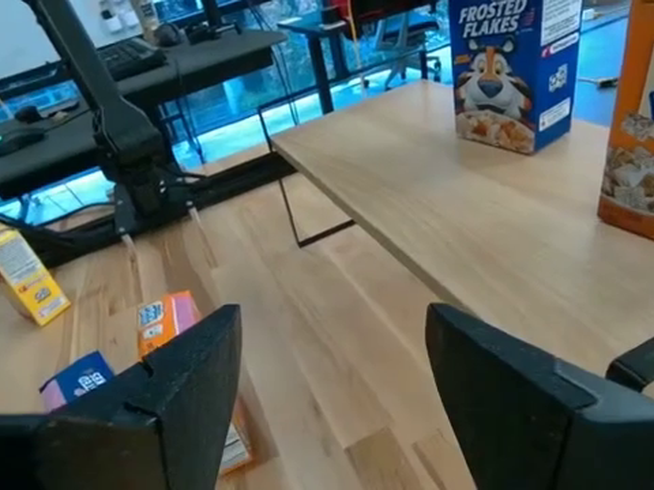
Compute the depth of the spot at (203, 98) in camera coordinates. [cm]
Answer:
332.3 centimeters
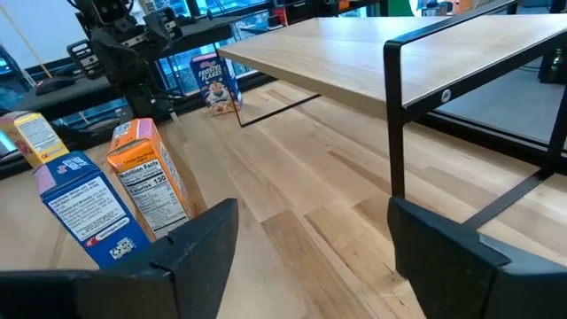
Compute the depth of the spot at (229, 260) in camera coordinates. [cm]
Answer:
9.5 centimeters
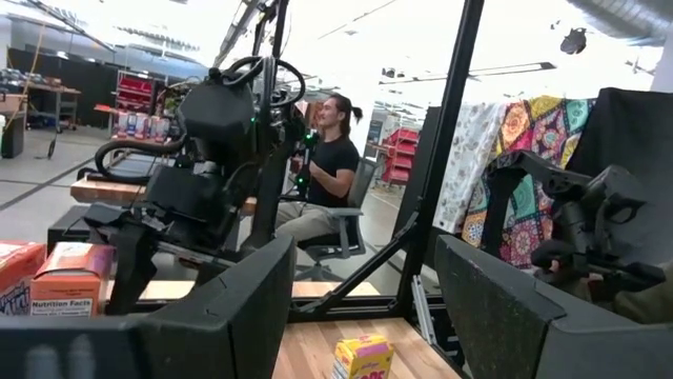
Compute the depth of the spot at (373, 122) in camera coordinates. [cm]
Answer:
522.0 centimeters
